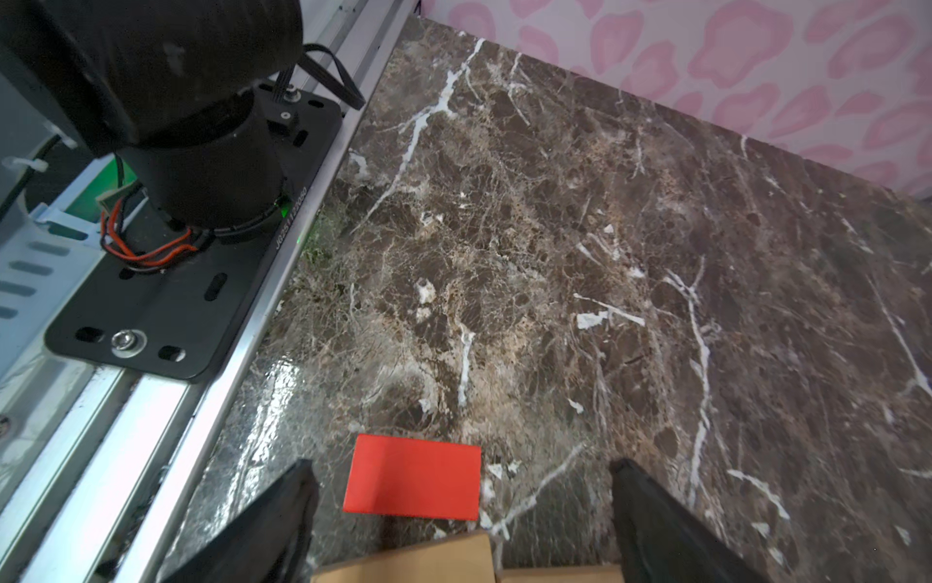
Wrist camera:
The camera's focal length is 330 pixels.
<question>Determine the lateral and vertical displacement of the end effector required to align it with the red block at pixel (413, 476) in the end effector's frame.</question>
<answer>left by 0.9 inches; down by 2.0 inches</answer>
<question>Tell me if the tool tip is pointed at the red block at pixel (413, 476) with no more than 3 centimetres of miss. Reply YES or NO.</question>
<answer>NO</answer>
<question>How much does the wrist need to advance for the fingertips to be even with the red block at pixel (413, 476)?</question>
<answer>1.4 inches</answer>
